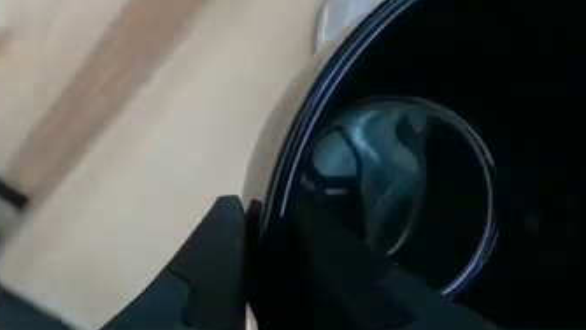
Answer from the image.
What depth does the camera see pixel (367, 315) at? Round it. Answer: Depth: 7 cm.
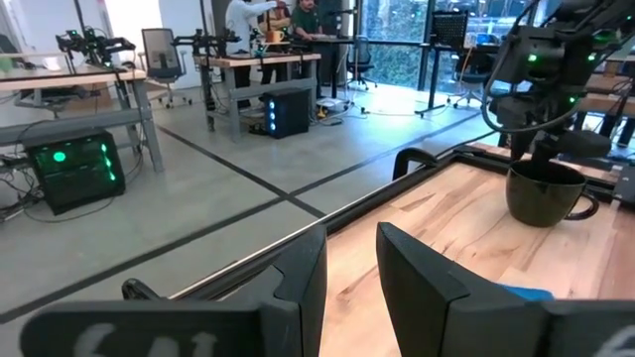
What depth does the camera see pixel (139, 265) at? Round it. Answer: Depth: 175 cm.
